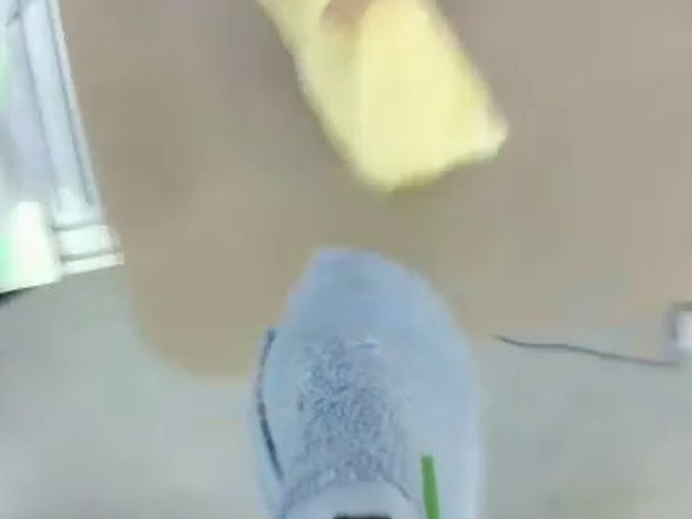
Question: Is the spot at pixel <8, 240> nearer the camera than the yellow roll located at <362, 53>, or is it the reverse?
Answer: The yellow roll located at <362, 53>

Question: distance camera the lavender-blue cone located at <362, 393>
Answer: 0.14m

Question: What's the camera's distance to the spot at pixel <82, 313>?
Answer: 1.47m

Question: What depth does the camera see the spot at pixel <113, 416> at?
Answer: 1.54m

